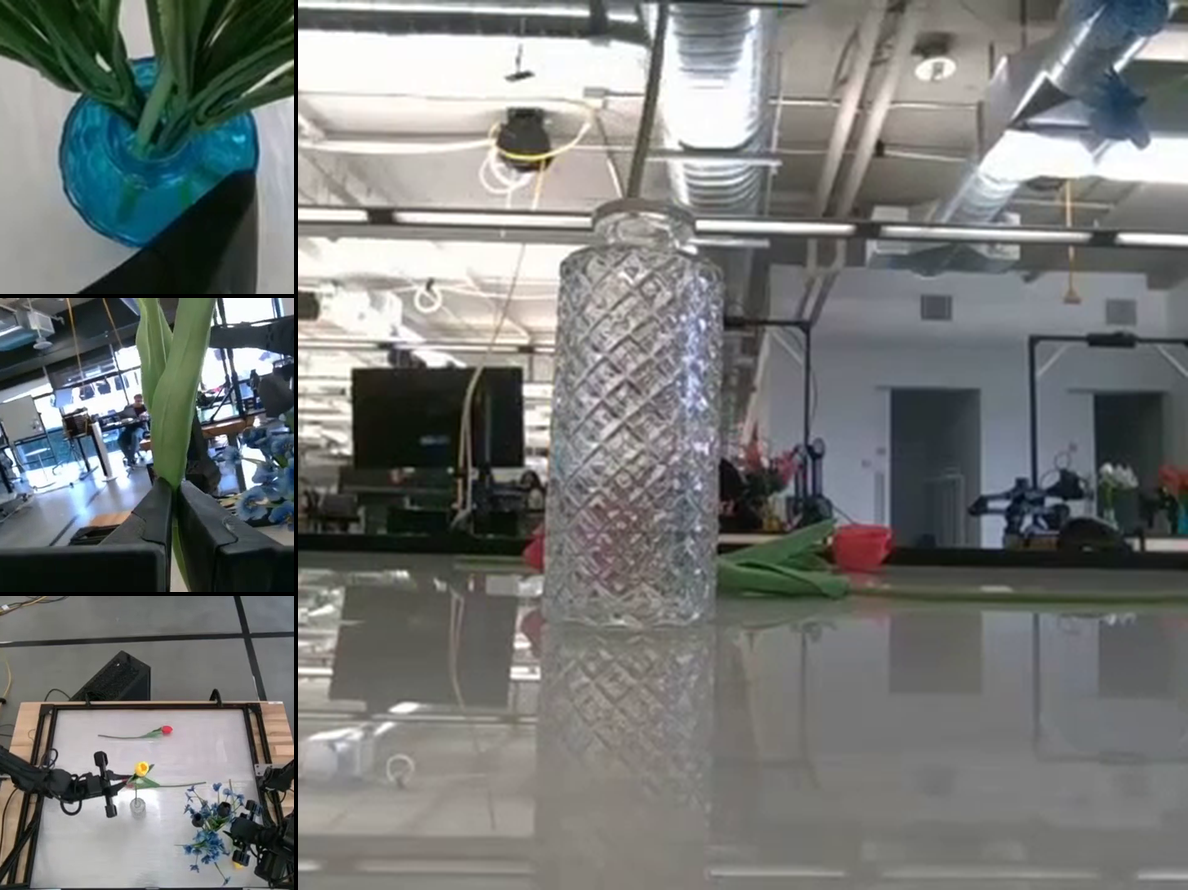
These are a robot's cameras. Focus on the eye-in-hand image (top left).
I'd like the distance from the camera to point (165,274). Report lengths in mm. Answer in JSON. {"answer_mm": 68}
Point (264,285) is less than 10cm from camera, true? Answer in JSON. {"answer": false}
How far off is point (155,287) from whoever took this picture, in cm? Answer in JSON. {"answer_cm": 6.5}
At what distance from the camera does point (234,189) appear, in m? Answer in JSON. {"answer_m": 0.093}
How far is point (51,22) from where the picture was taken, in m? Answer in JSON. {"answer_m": 0.108}
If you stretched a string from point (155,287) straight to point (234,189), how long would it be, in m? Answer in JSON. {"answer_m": 0.031}
